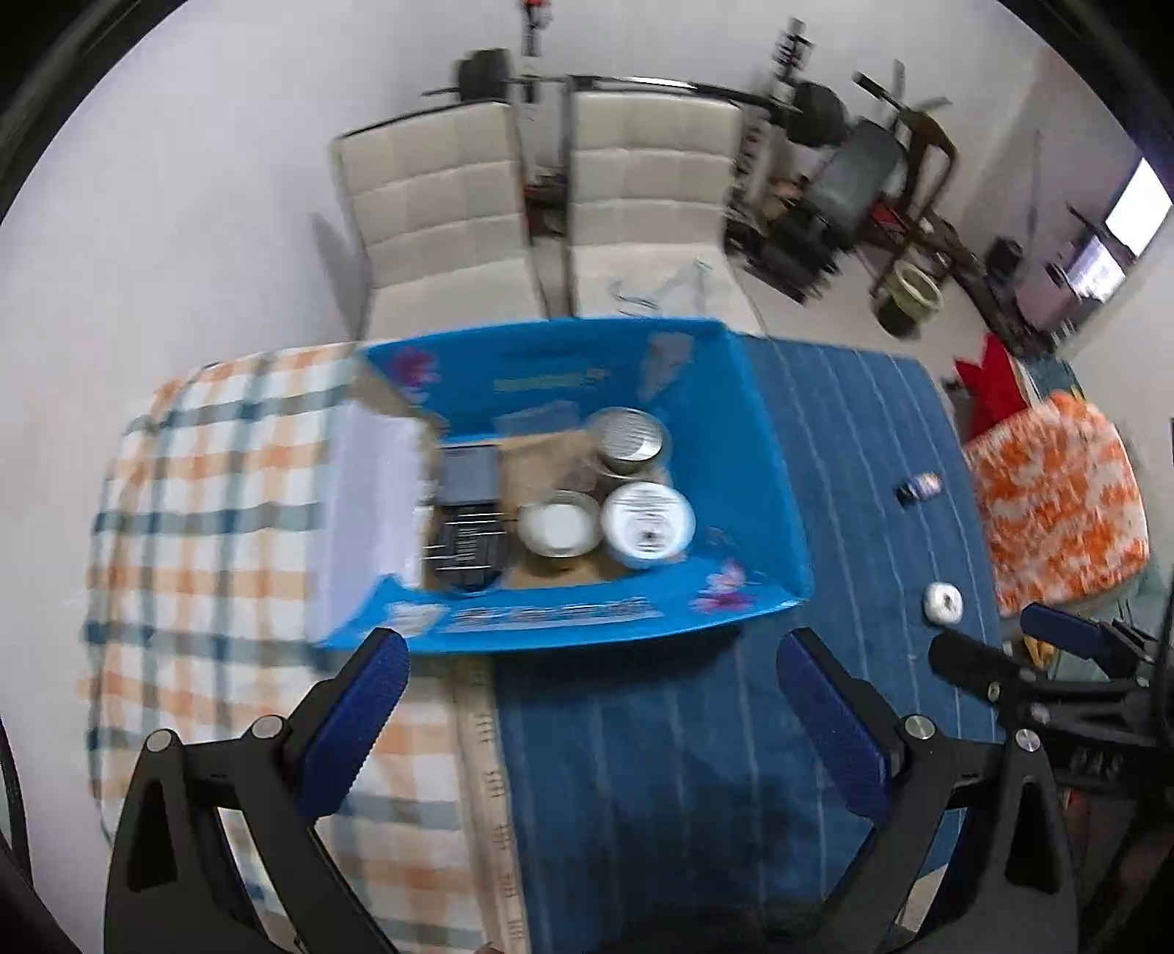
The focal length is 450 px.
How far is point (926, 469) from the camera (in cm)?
44.3
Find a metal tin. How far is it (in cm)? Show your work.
Position in the image: (629, 439)
Edge pixels: (596, 451), (659, 423)
Apparent size = √((659 − 596)² + (451 − 423)²) = 69 px
Real size ≈ 6.0 cm
Distance = focal length × real size / apparent size = 450 × 6.0 / 69 = 39.1 cm
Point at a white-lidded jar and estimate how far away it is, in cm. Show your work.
Position in the image: (648, 523)
Edge pixels: (602, 534), (694, 513)
Apparent size = √((694 − 602)² + (534 − 513)²) = 94 px
Real size ≈ 7.7 cm
Distance = focal length × real size / apparent size = 450 × 7.7 / 94 = 36.9 cm
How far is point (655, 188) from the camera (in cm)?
86.7
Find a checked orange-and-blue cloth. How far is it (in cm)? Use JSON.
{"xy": [221, 514], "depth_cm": 38.6}
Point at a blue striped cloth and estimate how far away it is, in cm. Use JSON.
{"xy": [661, 734], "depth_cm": 33.4}
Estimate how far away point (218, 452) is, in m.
0.407
